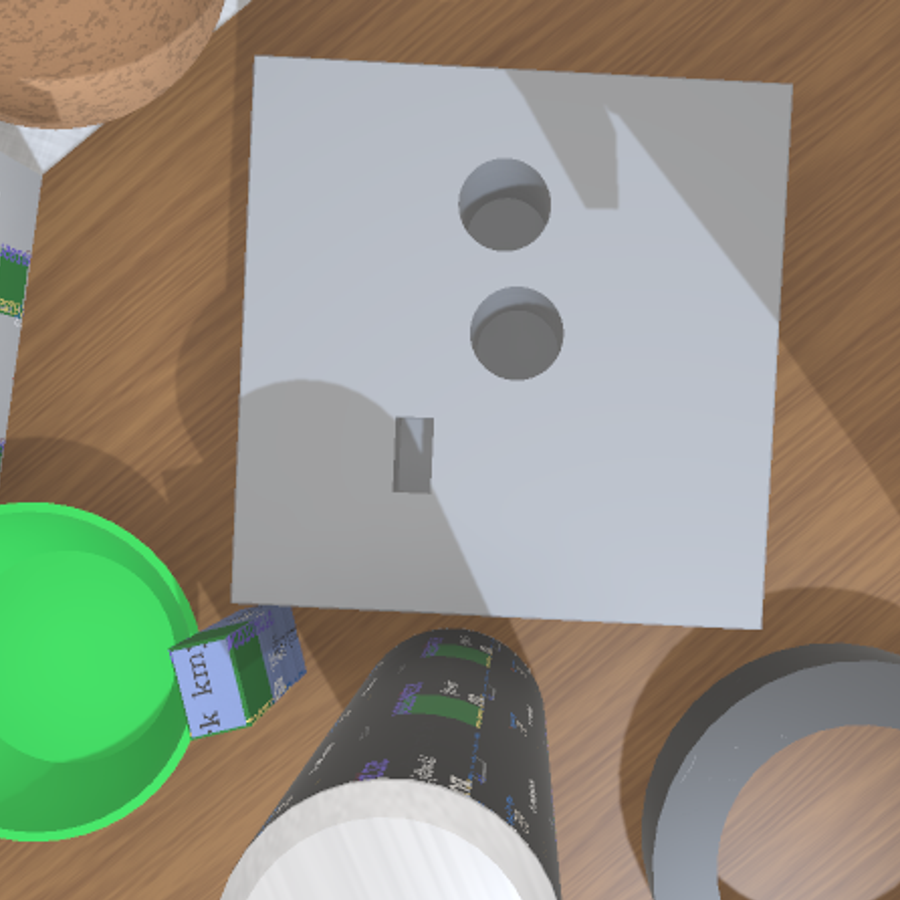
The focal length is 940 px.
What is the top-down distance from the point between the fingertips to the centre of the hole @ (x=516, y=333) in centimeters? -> approximately 6.6 cm
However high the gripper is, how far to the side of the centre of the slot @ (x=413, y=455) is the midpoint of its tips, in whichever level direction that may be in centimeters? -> approximately 4.4 cm
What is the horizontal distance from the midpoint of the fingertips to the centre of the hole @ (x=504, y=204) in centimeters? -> approximately 9.6 cm
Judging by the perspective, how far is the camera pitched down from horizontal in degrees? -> approximately 86°
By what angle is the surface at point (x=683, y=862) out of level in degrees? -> approximately 0°
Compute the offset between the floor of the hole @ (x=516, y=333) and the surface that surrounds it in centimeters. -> approximately 3.6 cm
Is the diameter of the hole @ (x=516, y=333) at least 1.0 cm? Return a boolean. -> true
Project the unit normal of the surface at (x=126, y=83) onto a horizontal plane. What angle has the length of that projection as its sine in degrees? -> approximately 83°
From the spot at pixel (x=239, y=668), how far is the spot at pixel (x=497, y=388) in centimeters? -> approximately 8.8 cm
